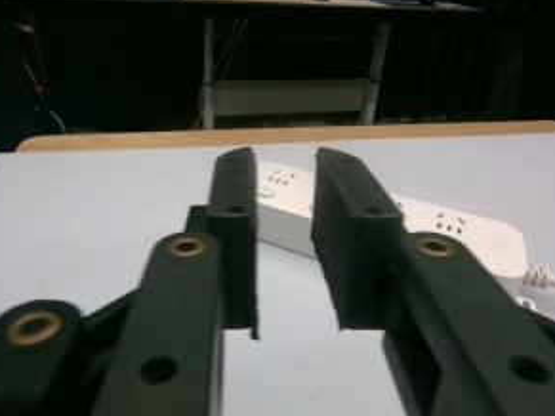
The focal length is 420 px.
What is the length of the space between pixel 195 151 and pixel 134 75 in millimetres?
1587

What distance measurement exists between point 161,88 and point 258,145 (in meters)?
1.580

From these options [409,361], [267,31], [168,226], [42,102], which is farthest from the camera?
[267,31]

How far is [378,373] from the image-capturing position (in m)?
0.220

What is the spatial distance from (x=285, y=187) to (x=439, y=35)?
2.381 m

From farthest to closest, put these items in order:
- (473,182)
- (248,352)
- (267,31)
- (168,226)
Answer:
(267,31), (473,182), (168,226), (248,352)

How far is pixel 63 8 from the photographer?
995 millimetres

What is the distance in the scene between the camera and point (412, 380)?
0.243 ft

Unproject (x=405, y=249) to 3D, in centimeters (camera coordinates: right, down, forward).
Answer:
(2.3, 0.7, 7.7)

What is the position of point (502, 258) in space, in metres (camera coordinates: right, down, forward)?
(0.139, 0.031, 0.263)

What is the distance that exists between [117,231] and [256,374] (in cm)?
16.1

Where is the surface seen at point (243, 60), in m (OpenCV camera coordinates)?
(-0.176, -0.753, 2.093)

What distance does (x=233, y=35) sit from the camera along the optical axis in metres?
2.008

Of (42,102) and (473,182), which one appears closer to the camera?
(473,182)

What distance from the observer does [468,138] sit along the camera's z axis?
0.543 m

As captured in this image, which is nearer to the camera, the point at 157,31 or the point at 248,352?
the point at 248,352

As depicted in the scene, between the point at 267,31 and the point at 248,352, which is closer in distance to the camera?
the point at 248,352

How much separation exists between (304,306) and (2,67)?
4.856 ft

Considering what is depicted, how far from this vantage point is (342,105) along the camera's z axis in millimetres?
2083

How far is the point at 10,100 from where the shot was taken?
4.423 ft

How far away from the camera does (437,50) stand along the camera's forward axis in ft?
7.742

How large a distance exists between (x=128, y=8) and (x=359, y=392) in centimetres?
111.5

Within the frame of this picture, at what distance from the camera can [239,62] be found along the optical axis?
6.869 ft
